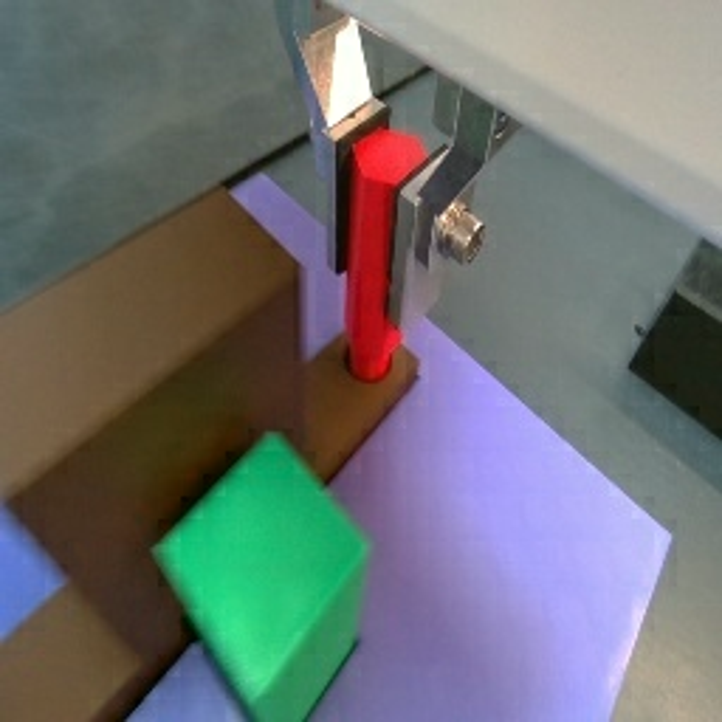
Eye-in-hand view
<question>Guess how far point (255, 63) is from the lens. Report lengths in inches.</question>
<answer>13.4 inches</answer>
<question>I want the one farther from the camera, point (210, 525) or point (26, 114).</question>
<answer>Point (26, 114)</answer>
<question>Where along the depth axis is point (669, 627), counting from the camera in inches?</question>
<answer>7.6 inches</answer>
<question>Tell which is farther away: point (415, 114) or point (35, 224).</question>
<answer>Point (415, 114)</answer>
